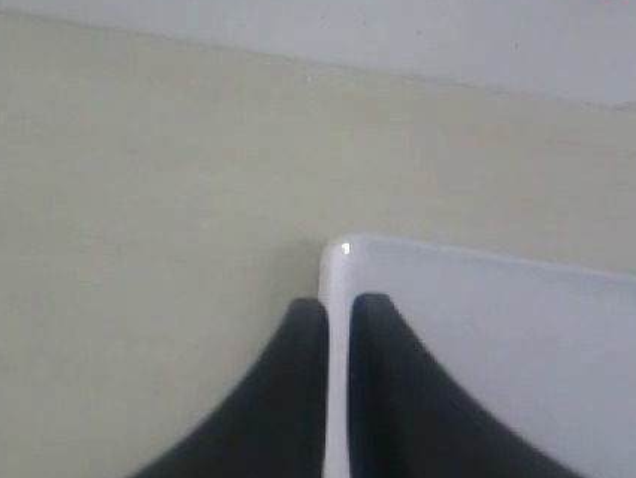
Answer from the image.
Estimate depth: point 200,179.
A) 23 cm
B) 48 cm
C) 33 cm
B

quick check: point 263,427 or point 84,314 closer to cam?
A) point 263,427
B) point 84,314
A

Depth to point 281,44, please.
A) 29 cm
B) 99 cm
C) 65 cm
D) 43 cm
C

